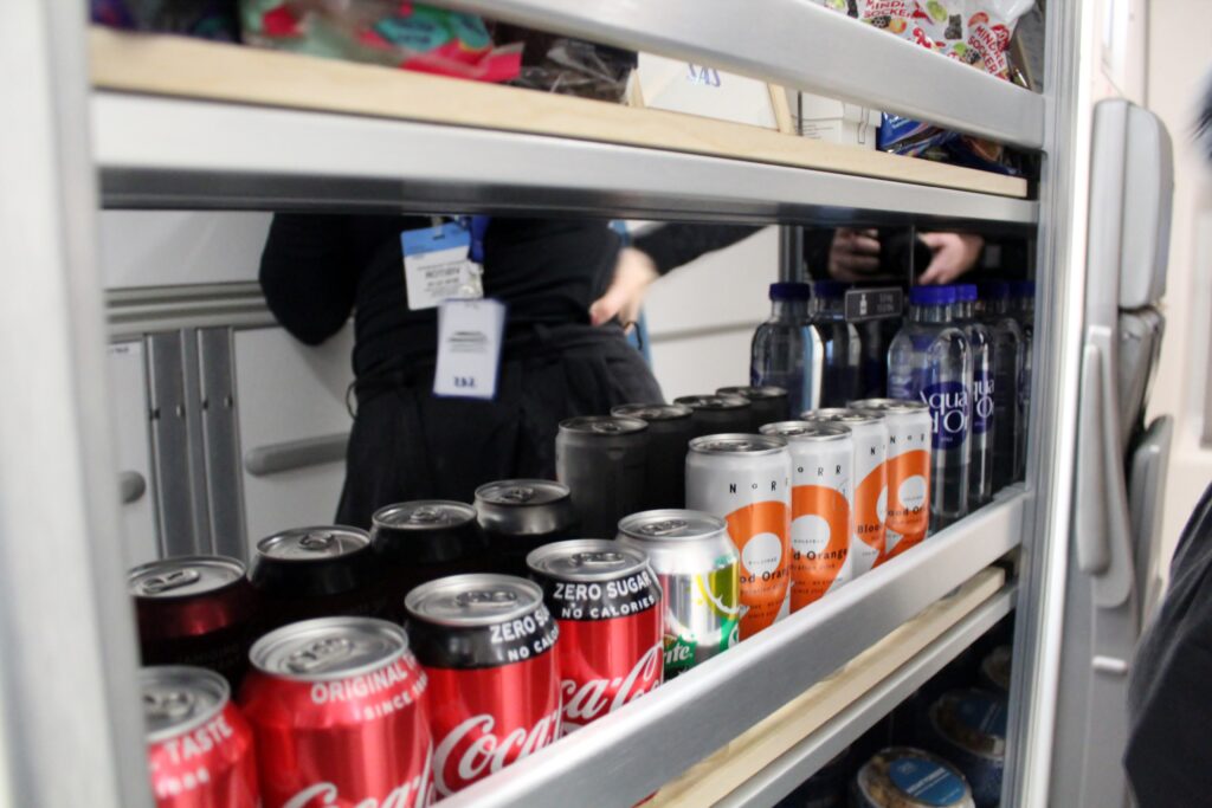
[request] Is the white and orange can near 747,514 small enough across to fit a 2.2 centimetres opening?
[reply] No
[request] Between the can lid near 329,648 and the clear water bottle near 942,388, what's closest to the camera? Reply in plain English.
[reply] I'd say the can lid.
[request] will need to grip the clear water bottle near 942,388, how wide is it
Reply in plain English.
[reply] 5.6 centimetres
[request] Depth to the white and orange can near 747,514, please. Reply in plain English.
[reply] I'd estimate 64.2 centimetres.
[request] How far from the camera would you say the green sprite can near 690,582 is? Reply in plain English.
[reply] Around 58.8 centimetres.
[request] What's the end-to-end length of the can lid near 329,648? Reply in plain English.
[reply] close to 6.2 centimetres
